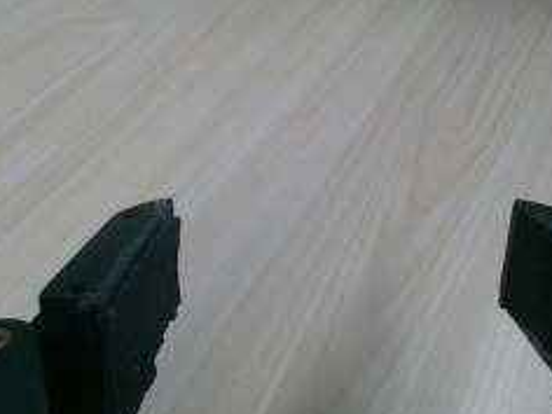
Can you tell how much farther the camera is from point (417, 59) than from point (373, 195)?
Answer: about 5.2 cm
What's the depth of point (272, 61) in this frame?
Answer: about 23.8 cm
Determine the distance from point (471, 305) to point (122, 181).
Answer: about 13.2 cm
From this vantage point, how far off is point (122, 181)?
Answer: about 19.2 cm
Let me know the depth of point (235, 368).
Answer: about 15.2 cm
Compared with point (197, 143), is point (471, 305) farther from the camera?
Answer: no
